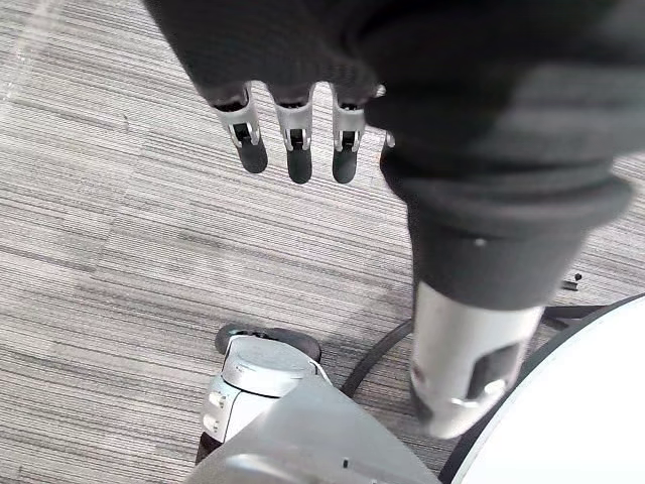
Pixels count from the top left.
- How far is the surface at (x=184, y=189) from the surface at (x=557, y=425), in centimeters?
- 61.9 cm
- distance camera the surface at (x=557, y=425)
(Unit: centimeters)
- 24.3 cm
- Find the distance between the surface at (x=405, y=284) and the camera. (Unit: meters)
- 0.602 m
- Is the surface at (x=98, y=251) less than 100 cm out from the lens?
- yes
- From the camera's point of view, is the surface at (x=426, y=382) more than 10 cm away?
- no
